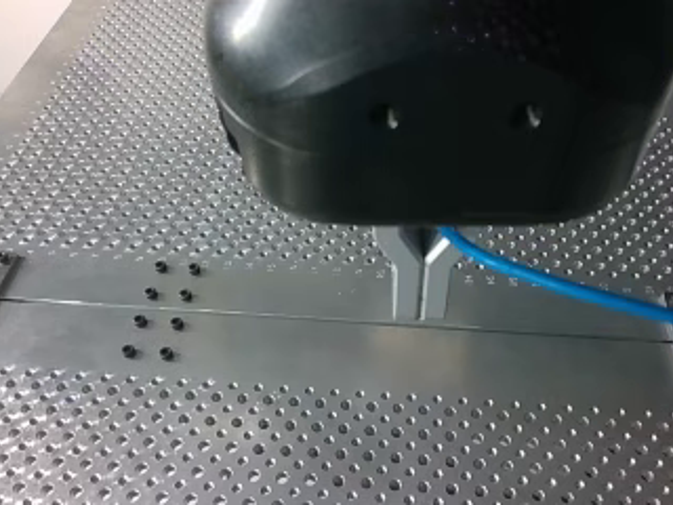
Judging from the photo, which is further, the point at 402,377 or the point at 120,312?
the point at 120,312

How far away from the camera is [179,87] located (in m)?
0.776

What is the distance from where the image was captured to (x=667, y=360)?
50.6 centimetres

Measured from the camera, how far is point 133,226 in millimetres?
622

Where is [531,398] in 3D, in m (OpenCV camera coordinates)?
(0.151, 0.113, 0.486)

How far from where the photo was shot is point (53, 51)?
831 millimetres

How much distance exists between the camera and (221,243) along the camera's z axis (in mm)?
605

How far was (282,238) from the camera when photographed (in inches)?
23.86

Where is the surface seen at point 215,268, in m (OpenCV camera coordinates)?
(-0.109, 0.014, 0.584)

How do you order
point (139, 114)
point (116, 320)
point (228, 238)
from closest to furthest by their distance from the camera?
point (116, 320) → point (228, 238) → point (139, 114)

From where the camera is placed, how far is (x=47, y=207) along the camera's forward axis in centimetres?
64.2

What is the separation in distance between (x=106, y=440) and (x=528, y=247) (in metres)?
0.394

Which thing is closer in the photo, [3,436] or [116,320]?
[3,436]

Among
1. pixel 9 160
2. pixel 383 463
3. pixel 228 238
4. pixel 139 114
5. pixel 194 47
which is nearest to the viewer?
pixel 383 463

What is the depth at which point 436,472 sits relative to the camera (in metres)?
0.452

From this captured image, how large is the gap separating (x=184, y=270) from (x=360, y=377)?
19.4 centimetres

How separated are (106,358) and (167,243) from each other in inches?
5.11

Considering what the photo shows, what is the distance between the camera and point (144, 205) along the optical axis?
641mm

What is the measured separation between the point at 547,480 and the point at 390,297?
196 mm

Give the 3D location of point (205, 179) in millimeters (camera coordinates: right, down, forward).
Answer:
(-134, -74, 665)

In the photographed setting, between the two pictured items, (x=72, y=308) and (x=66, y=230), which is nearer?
(x=72, y=308)

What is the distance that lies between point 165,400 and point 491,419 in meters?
0.248

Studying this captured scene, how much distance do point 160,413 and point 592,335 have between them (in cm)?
35.2
